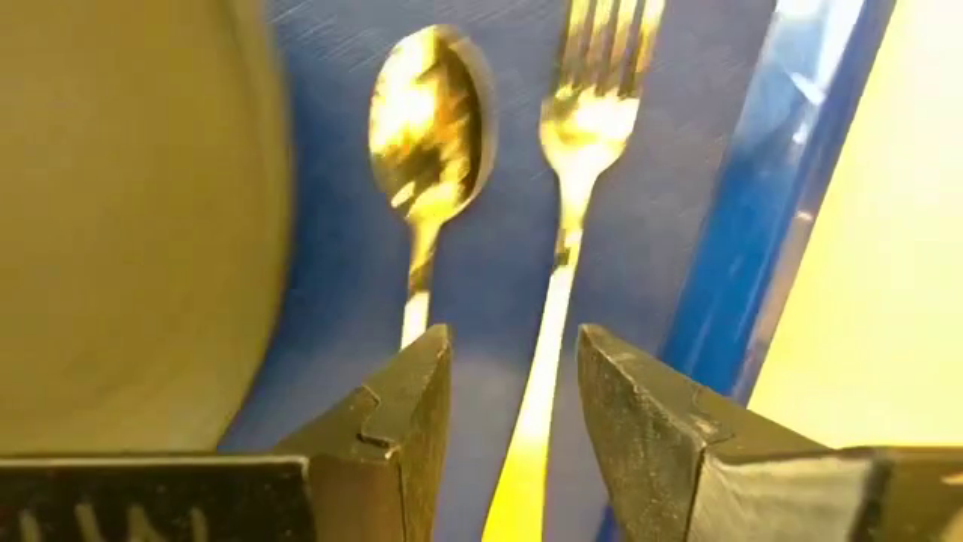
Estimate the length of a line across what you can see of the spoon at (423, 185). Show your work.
Physical span: about 3.4 cm
Opposite edges: (381, 188), (483, 181)
Apparent span = sqrt((483 - 381)^2 + (188 - 181)^2) = 102 px
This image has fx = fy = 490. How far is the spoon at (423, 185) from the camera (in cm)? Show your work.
Depth = focal length * physical span / apparent span = 490 * 3.4 / 102 = 16.3 cm
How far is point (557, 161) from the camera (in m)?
0.16
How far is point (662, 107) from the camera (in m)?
0.15
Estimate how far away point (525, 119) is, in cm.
15.8
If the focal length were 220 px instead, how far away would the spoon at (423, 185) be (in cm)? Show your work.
Depth = focal length * physical span / apparent span = 220 * 3.4 / 102 = 7.3 cm
